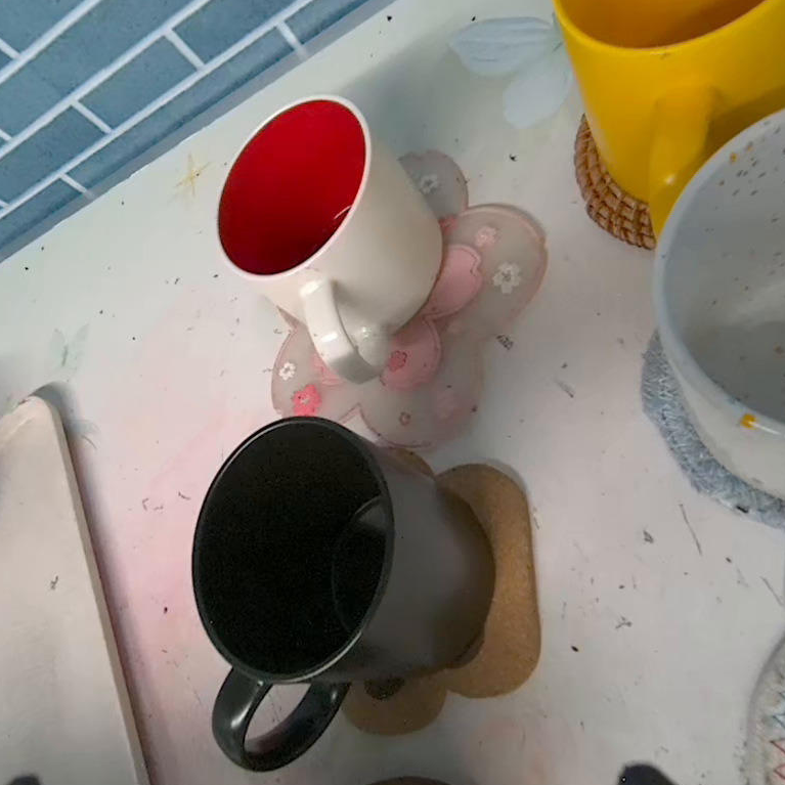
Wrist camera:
dist the red-inside cup located at column 296, row 175 to the pink flower coaster located at column 419, row 405 = 12.3 cm
the red-lined mug located at column 371, row 269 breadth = 7.8 cm
the red-lined mug located at column 371, row 269 longest dimension = 11.2 cm
